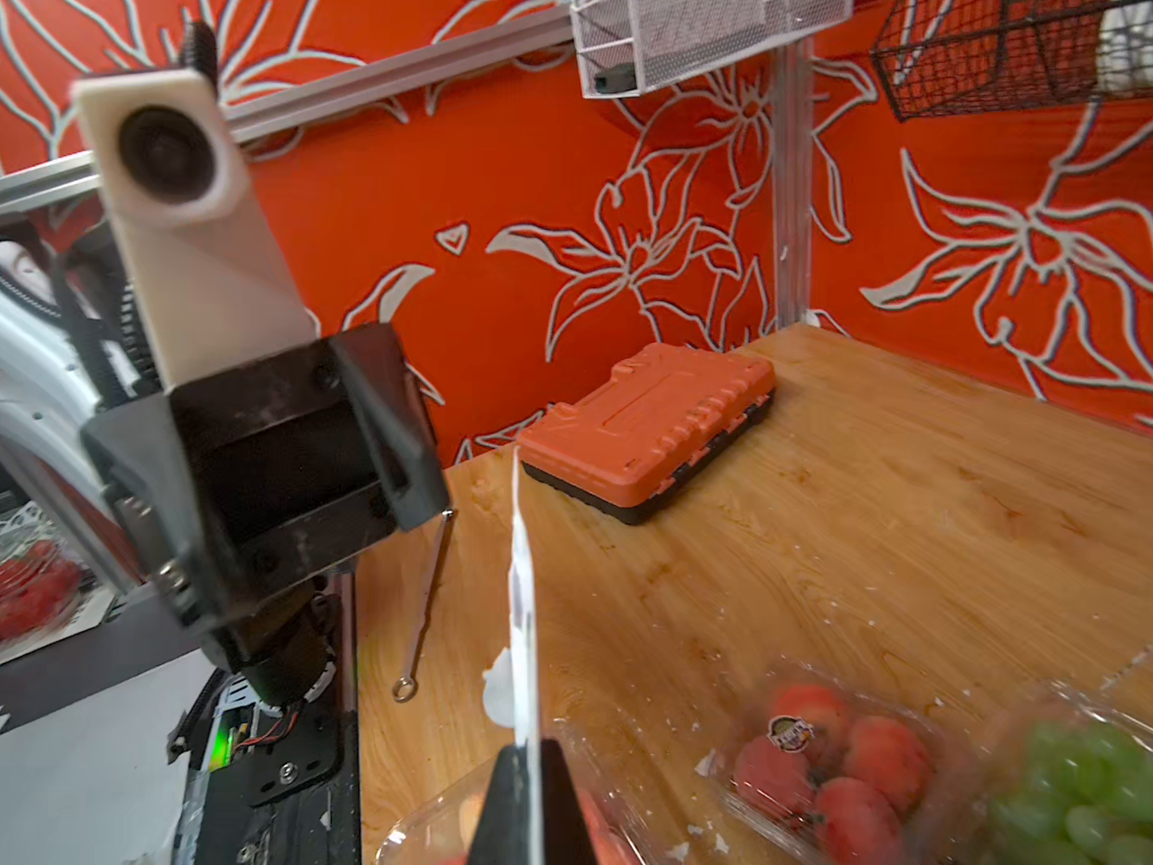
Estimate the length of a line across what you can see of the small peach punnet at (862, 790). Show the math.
True size ≈ 10.3 cm
Opposite edges: (803, 863), (924, 716)
Apparent size = √((924 - 803)² + (863 - 716)²) = 190 px
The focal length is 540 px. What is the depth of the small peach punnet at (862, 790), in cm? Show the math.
Distance from the camera = focal length · true size / apparent size = 540 · 10.3 / 190 = 29.3 cm
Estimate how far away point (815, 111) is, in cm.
71.1
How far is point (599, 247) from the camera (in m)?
0.745
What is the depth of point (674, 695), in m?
0.390
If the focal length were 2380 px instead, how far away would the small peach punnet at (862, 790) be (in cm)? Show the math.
Distance from the camera = focal length · true size / apparent size = 2380 · 10.3 / 190 = 129.0 cm
